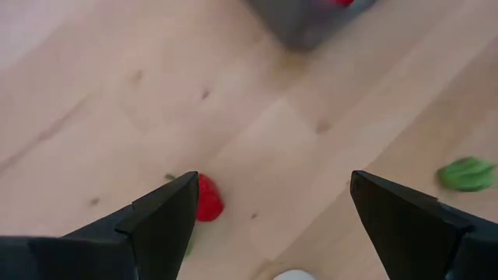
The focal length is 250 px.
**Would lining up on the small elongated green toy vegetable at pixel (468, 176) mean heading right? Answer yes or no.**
yes

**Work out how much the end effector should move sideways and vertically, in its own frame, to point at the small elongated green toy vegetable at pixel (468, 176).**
0.170 meters to the right, 0.042 meters down

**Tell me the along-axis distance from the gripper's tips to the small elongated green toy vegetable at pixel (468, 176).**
approx. 0.090 meters

